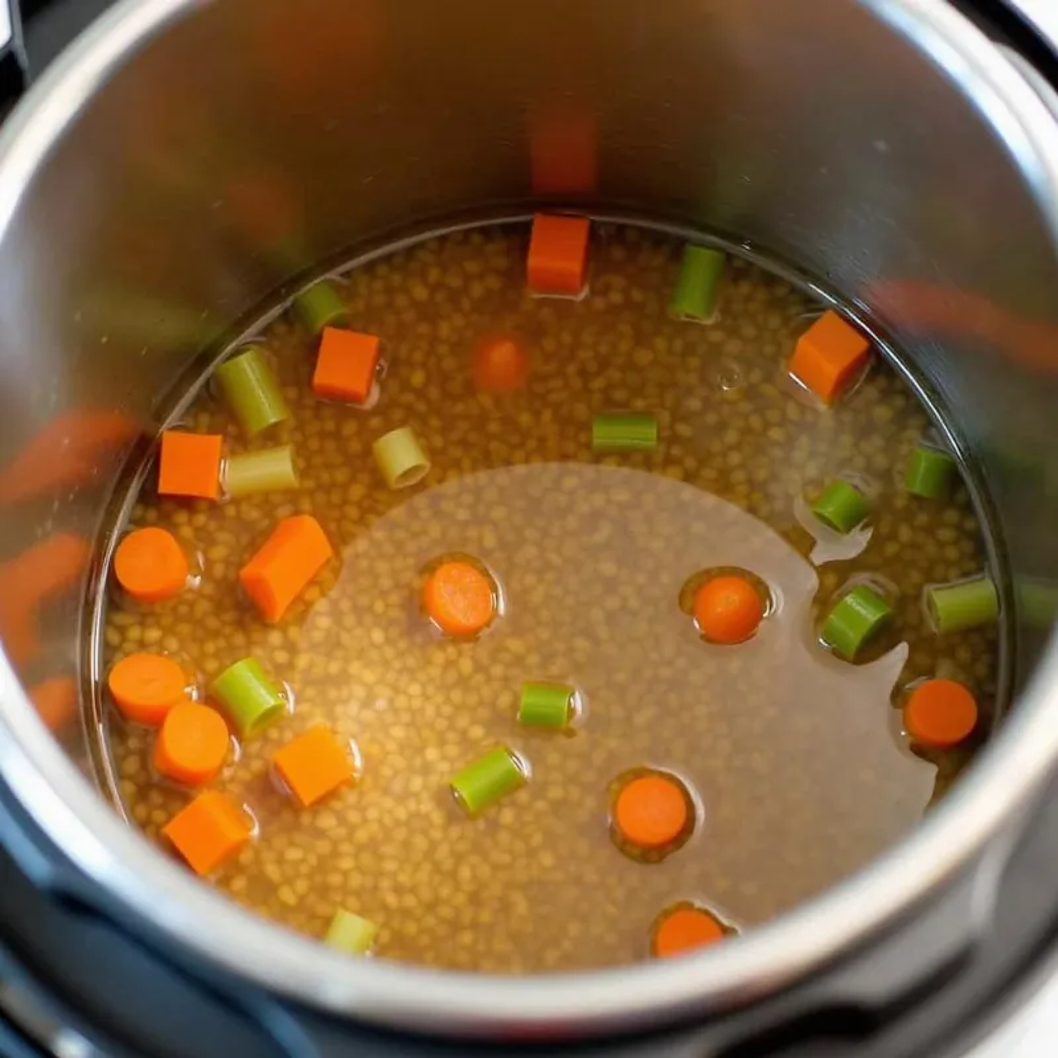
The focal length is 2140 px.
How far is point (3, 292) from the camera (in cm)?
42.4
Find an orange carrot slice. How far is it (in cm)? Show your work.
Position in the image: (284, 565)
Endpoints: (255, 606), (316, 521)
Span in the image = √((316 - 255)² + (606 - 521)²) = 105 px
Physical span ≈ 2.3 cm
Depth = focal length × physical span / span in the image = 2140 × 2.3 / 105 = 46.9 cm
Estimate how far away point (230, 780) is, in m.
0.464
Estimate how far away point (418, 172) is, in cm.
49.4
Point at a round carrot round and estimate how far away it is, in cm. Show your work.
Position in the image: (147, 687)
Endpoints: (109, 687), (187, 687)
Span in the image = 187 - 109 = 78 px
Physical span ≈ 1.7 cm
Depth = focal length × physical span / span in the image = 2140 × 1.7 / 78 = 46.6 cm
